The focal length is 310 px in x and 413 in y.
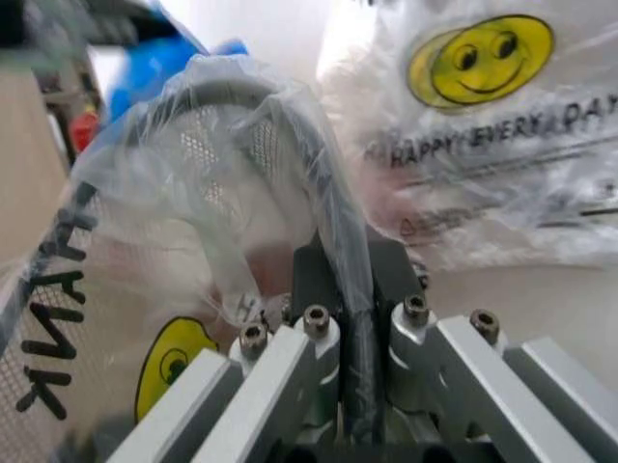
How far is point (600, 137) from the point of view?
0.944ft

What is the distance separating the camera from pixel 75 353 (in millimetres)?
189

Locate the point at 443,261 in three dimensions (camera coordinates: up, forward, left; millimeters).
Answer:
(-23, 354, -157)

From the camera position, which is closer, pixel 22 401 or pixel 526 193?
pixel 22 401

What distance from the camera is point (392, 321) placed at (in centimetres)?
9.1

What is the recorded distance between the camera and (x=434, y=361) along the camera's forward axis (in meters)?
0.082

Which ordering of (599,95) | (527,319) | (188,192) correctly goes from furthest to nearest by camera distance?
(527,319), (599,95), (188,192)

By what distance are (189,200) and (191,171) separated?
0.041 ft

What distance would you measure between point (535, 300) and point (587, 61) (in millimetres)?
187

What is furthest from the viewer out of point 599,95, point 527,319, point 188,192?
point 527,319

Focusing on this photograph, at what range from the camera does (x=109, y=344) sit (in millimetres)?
196

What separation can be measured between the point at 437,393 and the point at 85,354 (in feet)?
0.668

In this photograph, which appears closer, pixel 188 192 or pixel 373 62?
pixel 188 192

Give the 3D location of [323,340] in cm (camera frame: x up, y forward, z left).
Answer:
(-2.3, 8.9, -0.5)

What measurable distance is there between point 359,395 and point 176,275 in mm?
138

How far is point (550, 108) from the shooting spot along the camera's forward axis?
0.300 meters

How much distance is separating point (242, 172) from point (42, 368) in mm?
151

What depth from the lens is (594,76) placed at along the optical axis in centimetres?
28.0

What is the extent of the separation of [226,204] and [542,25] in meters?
0.319

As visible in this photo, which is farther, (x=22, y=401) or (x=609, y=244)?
(x=609, y=244)

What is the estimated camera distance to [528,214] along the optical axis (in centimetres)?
31.8

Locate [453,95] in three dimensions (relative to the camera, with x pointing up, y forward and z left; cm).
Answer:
(11.0, 32.6, -15.5)

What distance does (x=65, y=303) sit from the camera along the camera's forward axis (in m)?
0.186
